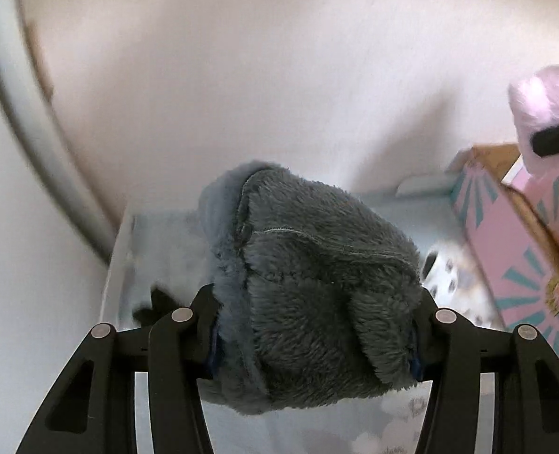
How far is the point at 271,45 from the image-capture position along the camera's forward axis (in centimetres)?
20.4

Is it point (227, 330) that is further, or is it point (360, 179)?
point (360, 179)

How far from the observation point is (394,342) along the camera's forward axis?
0.235ft

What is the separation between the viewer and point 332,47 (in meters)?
0.205

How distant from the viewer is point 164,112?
0.248m

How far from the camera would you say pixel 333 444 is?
21.2cm

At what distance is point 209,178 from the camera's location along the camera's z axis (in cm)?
31.2

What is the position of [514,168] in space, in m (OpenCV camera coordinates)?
(0.337, -0.076, 0.310)

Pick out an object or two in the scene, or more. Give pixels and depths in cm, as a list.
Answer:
- white tray [119, 271]: 32.5 cm
- grey plush mitt [315, 299]: 7.8 cm

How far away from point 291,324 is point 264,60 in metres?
0.216

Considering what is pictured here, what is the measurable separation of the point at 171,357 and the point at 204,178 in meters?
0.266

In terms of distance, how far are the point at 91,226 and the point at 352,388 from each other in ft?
1.169

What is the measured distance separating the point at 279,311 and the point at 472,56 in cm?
28.9

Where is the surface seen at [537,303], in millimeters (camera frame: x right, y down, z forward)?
(263, 91, 205)

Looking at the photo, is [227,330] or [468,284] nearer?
[227,330]

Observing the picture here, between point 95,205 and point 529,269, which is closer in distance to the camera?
point 529,269

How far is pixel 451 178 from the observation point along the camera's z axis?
0.333m

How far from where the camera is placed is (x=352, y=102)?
0.246 m
